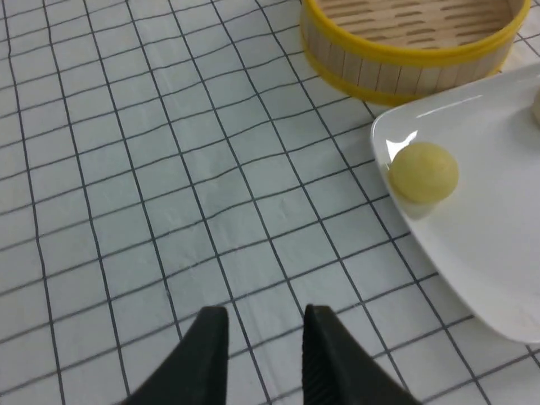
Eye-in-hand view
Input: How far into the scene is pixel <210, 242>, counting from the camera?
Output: About 45 cm.
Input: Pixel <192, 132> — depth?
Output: About 52 cm.
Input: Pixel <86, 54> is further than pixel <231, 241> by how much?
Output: About 14 cm.
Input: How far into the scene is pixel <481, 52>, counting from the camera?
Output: About 48 cm.
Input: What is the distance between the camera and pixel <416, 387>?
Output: About 38 cm.
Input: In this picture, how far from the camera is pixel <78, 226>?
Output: About 47 cm.
